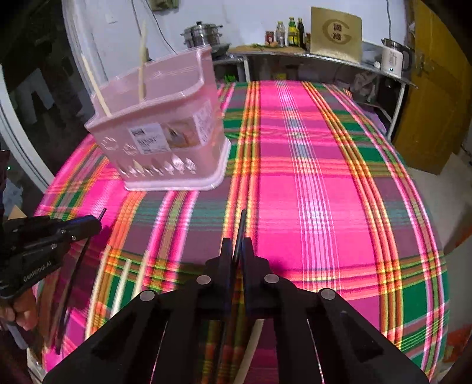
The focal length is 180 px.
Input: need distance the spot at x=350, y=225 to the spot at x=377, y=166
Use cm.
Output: Looks like 10.8cm.
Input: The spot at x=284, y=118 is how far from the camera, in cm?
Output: Looks like 27.5cm.
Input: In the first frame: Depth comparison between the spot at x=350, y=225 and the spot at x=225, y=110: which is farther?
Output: The spot at x=225, y=110 is the more distant one.
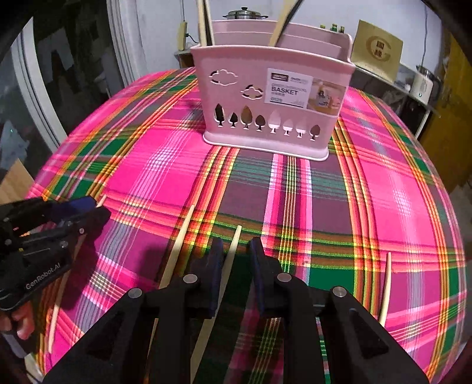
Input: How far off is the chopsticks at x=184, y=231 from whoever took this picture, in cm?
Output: Close to 13.5cm.
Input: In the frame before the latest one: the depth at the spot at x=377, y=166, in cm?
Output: 18.2cm, roughly.
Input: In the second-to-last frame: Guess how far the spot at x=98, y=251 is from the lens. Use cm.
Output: Around 16.5cm.
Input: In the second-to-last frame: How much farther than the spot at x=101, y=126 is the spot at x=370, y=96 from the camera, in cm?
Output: Depth difference is 77.8cm.
